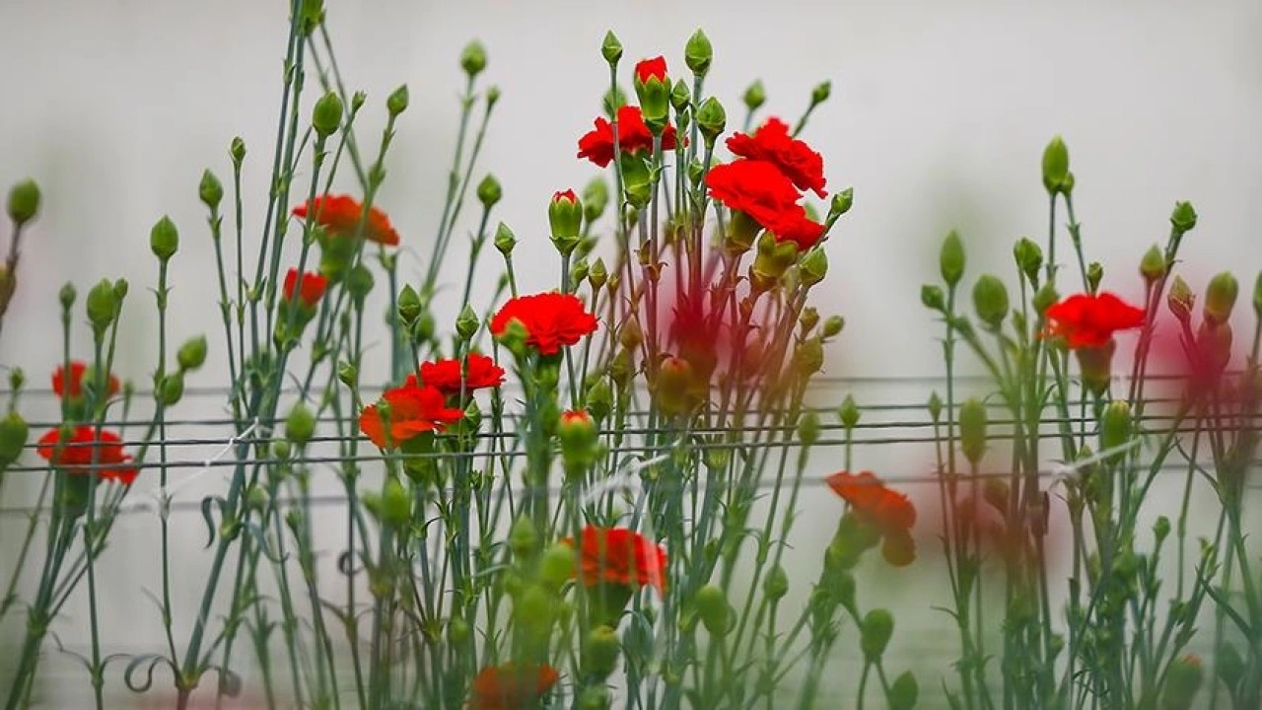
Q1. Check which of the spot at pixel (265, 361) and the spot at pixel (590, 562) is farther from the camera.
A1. the spot at pixel (265, 361)

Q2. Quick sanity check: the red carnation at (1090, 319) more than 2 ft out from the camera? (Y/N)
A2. Y

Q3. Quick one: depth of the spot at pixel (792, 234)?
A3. 4.6 ft

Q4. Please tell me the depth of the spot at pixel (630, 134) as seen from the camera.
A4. 4.9 ft

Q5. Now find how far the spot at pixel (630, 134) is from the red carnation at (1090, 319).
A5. 1.1 ft

